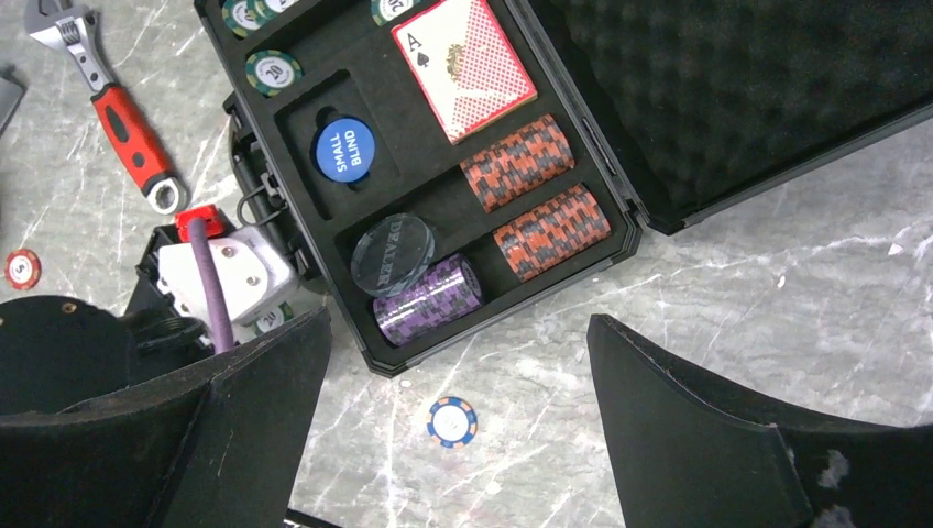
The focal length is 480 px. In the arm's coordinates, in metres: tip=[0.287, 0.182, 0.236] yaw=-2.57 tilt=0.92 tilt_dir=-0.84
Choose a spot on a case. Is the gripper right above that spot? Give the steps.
Case: pixel (708, 96)
Where the gripper would land: (522, 297)
Error right in the picture ≈ 0.107 m
Error up in the picture ≈ 0.112 m
Picture right, in the arm's axes = (cos(yaw), sin(yaw)) = (cos(-2.57), sin(-2.57)) = (-0.841, -0.541)
Picture up, in the arm's axes = (-sin(yaw), cos(yaw)) = (0.541, -0.841)
Move = error right × picture right + error up × picture up = 0.107 × (-0.841, -0.541) + 0.112 × (0.541, -0.841) = (-0.029, -0.152) m
New position = tip + move = (0.287, 0.182) + (-0.029, -0.152) = (0.258, 0.030) m
Distance to move = √((-0.029)² + (-0.152)²) = 0.155 m
Lined up (within 0.02 m)? 0.155 ≥ 0.02, so no
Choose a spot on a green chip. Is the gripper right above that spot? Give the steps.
Green chip: pixel (273, 70)
Where the gripper would land: (522, 297)
Error right in the picture ≈ -0.187 m
Error up in the picture ≈ 0.169 m
Picture right, in the arm's axes = (cos(yaw), sin(yaw)) = (cos(-2.57), sin(-2.57)) = (-0.841, -0.541)
Picture up, in the arm's axes = (-sin(yaw), cos(yaw)) = (0.541, -0.841)
Move = error right × picture right + error up × picture up = -0.187 × (-0.841, -0.541) + 0.169 × (0.541, -0.841) = (0.249, -0.041) m
New position = tip + move = (0.287, 0.182) + (0.249, -0.041) = (0.536, 0.141) m
Distance to move = √(0.249² + (-0.041)²) = 0.252 m
Lined up (within 0.02 m)? 0.252 ≥ 0.02, so no
